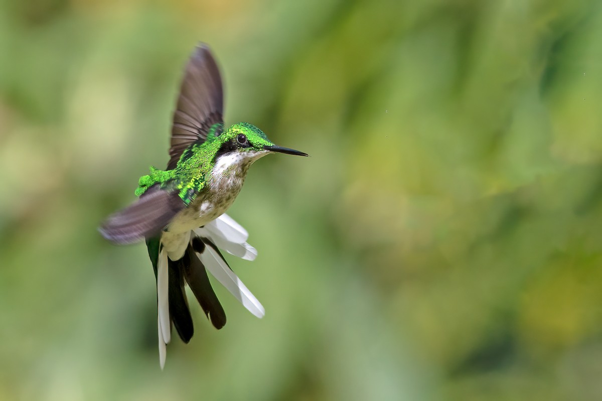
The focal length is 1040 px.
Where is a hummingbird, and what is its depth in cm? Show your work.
Position in the image: (195, 204)
Edge pixels: (161, 368), (209, 50)
Size in pixels = sqrt((209 - 161)^2 + (368 - 50)^2) = 322 px
Physical size: about 12.5 cm
Distance = focal length * physical size / size in pixels = 1040 * 12.5 / 322 = 40.4 cm
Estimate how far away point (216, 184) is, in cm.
37.1
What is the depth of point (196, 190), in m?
0.376
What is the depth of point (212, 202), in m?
0.371
